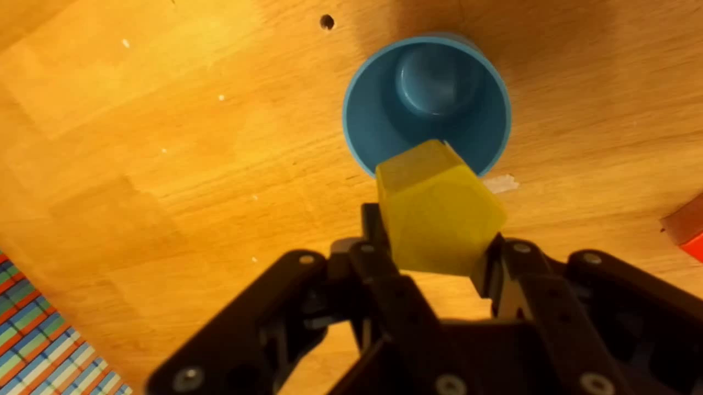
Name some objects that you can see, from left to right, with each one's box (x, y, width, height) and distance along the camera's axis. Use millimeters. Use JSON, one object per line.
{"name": "colorful striped mat", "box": [0, 252, 132, 143], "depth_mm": 703}
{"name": "blue cup", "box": [343, 33, 168, 143], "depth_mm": 261}

